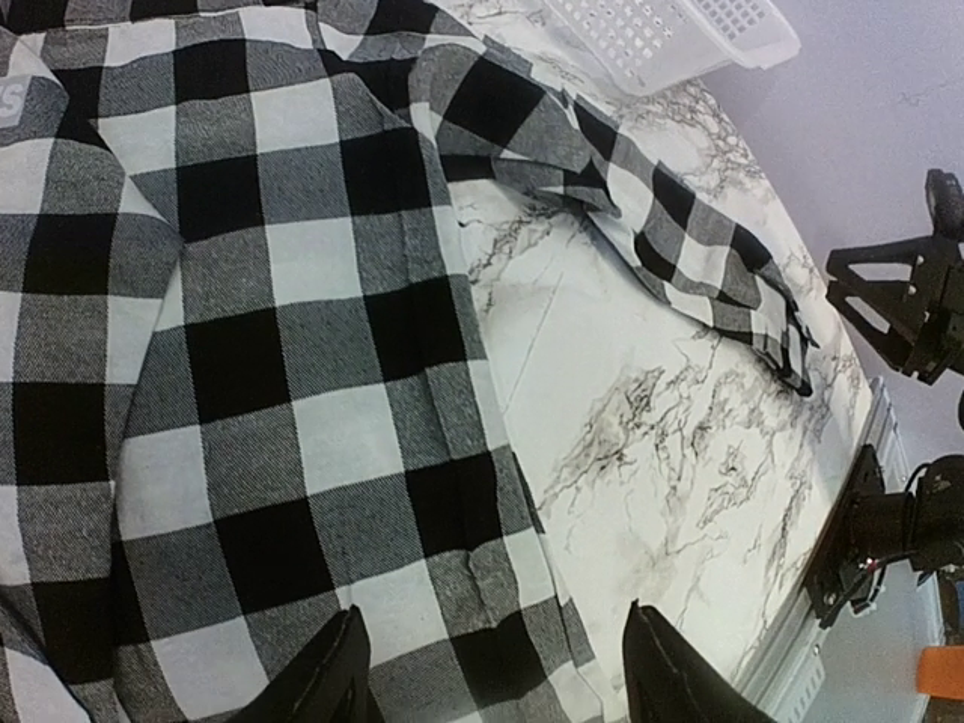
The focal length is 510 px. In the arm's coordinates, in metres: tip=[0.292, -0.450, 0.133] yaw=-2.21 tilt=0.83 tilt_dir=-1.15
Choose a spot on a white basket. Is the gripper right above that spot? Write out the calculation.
White basket: at (654, 44)
Where the gripper would land: (365, 572)
Gap right in the image ≈ 0.161 m
Gap up in the image ≈ 0.329 m
Image right, in the arm's axes = (cos(yaw), sin(yaw)) = (cos(-2.21), sin(-2.21)) = (-0.597, -0.803)
Image up, in the arm's axes = (-sin(yaw), cos(yaw)) = (0.803, -0.597)
Move = gap right × image right + gap up × image up = 0.161 × (-0.597, -0.803) + 0.329 × (0.803, -0.597) = (0.168, -0.326) m
Goal = tip + move = (0.292, -0.450) + (0.168, -0.326) = (0.460, -0.776) m
Length of the move = √(0.168² + (-0.326)²) = 0.367 m
Lined up (within 0.02 m)? 0.367 ≥ 0.02, so no
